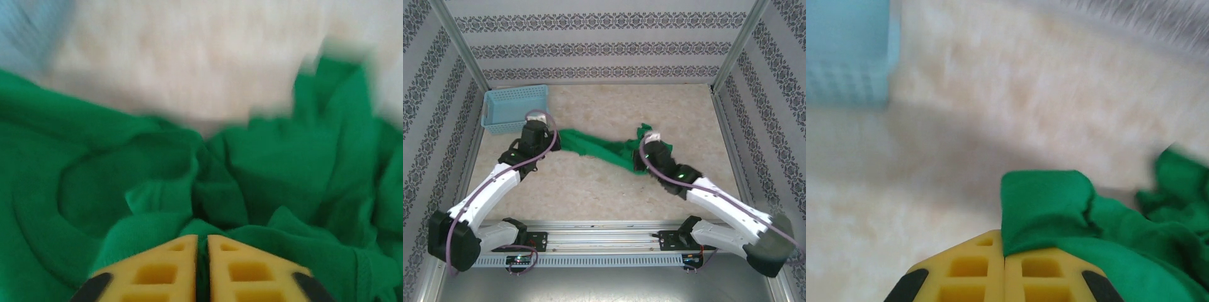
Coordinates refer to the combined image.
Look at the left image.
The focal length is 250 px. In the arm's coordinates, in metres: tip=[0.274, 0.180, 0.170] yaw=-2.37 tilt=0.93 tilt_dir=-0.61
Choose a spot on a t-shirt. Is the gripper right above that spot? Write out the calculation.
T-shirt: pixel (264, 164)
Spot straight below the gripper: (243, 264)
Offset right in the image: about 0.029 m
Offset up in the image: about 0.086 m
Image right, in the arm's axes = (cos(yaw), sin(yaw)) = (cos(-2.37), sin(-2.37)) = (-0.717, -0.697)
Image up, in the arm's axes = (-sin(yaw), cos(yaw)) = (0.697, -0.717)
Move = offset right * image right + offset up * image up = 0.029 * (-0.717, -0.697) + 0.086 * (0.697, -0.717) = (0.039, -0.082) m
New position = tip + move = (0.274, 0.180) + (0.039, -0.082) = (0.313, 0.098) m
Distance to move = sqrt(0.039^2 + (-0.082)^2) = 0.091 m
Lined up (within 0.02 m)? 0.091 >= 0.02, so no
